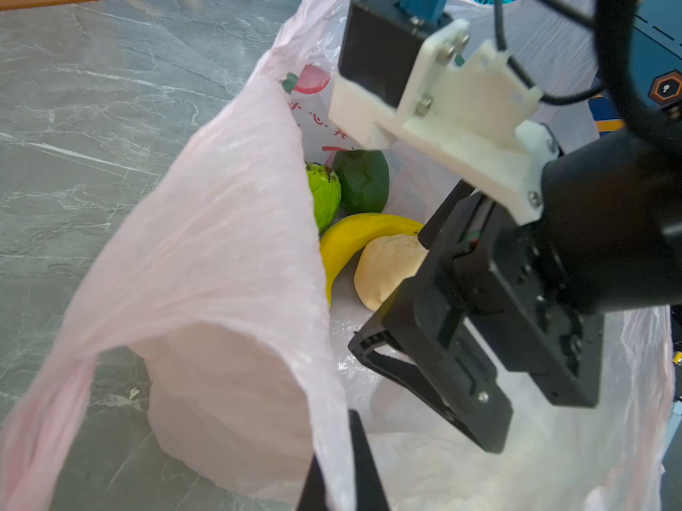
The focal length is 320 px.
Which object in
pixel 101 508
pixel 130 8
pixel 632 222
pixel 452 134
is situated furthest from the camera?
pixel 130 8

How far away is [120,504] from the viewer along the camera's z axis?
0.743ft

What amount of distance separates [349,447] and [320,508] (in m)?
0.015

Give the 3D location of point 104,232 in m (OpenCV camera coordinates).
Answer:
(-0.226, -0.021, 0.308)

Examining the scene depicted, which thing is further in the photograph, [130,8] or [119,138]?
[130,8]

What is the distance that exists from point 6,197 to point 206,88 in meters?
0.241

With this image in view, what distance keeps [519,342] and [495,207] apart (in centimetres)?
4.4

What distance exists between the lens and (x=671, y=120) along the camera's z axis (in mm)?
87

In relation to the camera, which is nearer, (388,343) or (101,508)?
(388,343)

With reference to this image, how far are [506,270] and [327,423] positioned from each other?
6.9cm

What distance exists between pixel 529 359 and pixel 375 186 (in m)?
0.251

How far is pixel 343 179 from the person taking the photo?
1.116ft

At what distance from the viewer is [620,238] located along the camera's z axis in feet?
0.315

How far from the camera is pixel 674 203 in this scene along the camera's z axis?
3.37 inches

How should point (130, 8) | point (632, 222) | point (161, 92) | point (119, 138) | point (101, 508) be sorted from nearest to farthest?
point (632, 222)
point (101, 508)
point (119, 138)
point (161, 92)
point (130, 8)

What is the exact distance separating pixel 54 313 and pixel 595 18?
368 mm

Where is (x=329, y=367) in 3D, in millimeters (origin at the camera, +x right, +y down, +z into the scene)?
(-3, 26, 82)

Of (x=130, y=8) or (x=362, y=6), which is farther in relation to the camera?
(x=130, y=8)

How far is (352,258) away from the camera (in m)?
0.340

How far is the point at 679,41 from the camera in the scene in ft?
1.493

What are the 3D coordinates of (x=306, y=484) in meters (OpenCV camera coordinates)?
(-0.007, 0.045, 0.069)

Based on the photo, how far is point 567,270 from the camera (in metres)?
0.110

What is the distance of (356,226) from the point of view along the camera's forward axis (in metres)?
0.318
